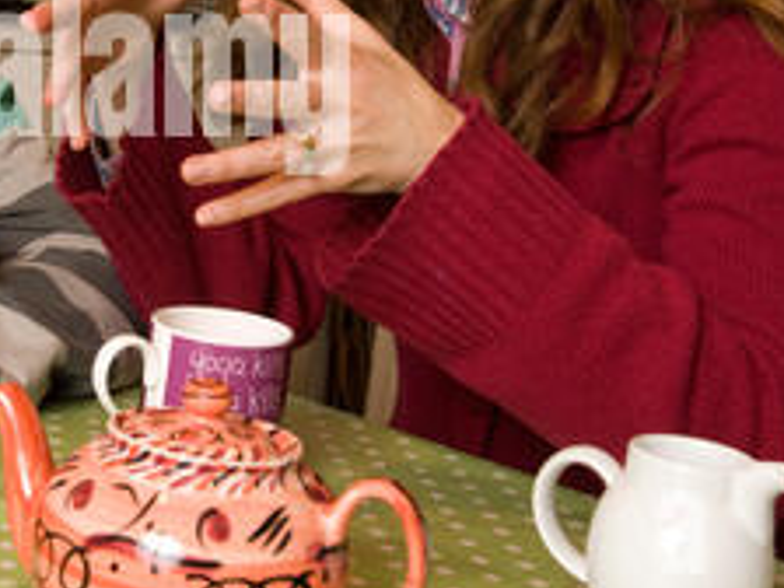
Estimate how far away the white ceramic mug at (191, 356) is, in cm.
89.3
